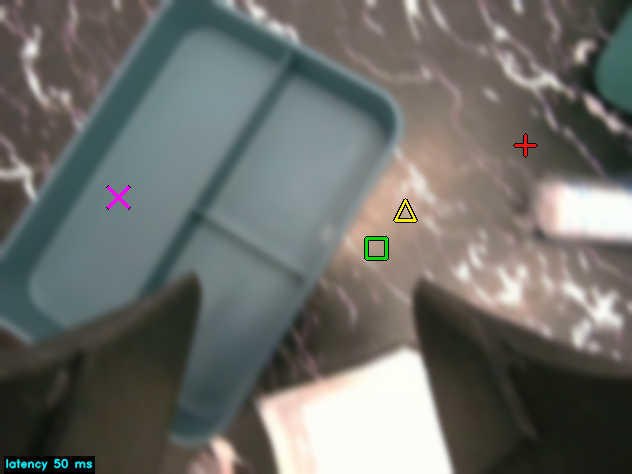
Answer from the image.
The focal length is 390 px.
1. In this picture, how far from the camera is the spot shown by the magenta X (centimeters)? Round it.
23 centimetres
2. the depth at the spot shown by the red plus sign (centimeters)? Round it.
23 centimetres
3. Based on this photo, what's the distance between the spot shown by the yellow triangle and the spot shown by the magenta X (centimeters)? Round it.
17 centimetres
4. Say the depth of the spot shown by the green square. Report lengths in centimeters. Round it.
23 centimetres
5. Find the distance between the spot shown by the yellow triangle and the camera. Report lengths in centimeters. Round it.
23 centimetres
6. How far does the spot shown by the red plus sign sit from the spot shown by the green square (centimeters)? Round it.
11 centimetres
